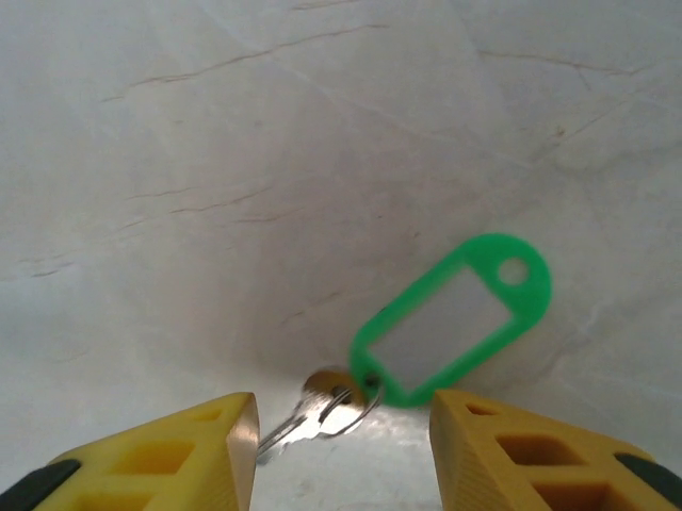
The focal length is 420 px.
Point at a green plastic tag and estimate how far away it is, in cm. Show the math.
Pixel: (482, 256)
Opposite edges: (361, 386), (538, 254)
Apparent size = √((538 − 361)² + (386 − 254)²) = 221 px
Actual size ≈ 5.0 cm
Distance from the camera = focal length × actual size ÷ apparent size = 420 × 5.0 ÷ 221 = 9.5 cm
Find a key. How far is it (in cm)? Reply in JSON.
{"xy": [333, 404], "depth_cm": 10.4}
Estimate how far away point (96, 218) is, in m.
0.114
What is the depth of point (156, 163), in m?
0.105
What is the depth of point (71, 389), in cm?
12.8
